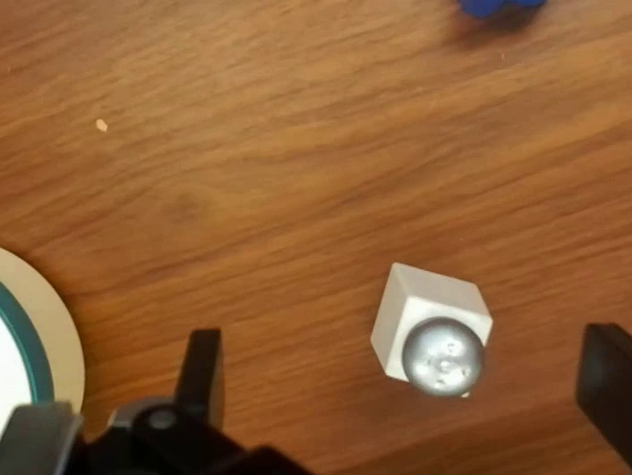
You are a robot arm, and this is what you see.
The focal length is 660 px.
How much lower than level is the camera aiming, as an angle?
approx. 82 degrees

